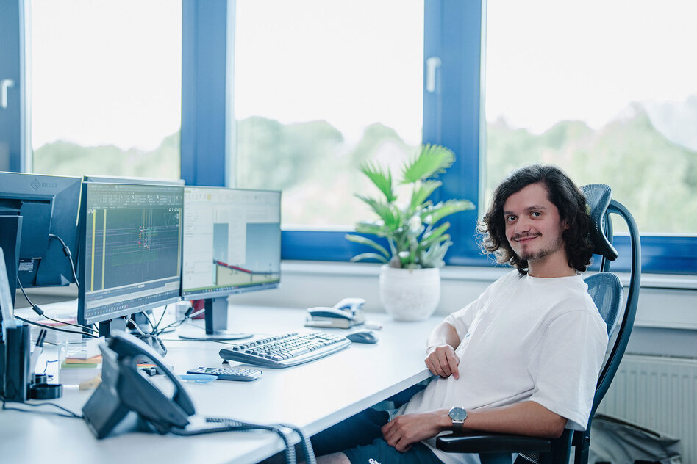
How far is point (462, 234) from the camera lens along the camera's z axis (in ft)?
8.75

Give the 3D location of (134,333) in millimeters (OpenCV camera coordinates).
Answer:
(-614, 293, 1775)

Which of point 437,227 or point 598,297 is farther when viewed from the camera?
point 437,227

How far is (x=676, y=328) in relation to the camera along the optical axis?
7.18 ft

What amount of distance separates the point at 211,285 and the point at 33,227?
54 cm

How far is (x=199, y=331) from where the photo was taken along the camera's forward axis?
207 cm

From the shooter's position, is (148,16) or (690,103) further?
(148,16)

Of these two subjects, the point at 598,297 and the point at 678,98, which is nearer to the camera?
the point at 598,297

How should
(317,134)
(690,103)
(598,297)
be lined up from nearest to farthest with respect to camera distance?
(598,297) → (690,103) → (317,134)

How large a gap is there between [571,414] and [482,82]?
1.66m

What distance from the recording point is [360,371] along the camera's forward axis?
160 centimetres

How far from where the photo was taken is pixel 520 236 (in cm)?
161

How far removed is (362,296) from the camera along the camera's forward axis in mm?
2633

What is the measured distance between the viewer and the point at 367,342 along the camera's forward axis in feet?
6.31

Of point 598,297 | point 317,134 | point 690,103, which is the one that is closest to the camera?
point 598,297

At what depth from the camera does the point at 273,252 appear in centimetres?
226

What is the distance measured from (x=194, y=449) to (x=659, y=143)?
2.11 metres

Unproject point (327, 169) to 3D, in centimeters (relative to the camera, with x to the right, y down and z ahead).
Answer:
(-10, -30, 291)

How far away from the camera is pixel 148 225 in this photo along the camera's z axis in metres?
1.70

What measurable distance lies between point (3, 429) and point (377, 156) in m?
1.98

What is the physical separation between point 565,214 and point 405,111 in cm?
131

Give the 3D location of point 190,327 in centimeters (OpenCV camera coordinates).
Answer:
(-55, 33, 215)

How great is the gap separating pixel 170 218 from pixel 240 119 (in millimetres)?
1386
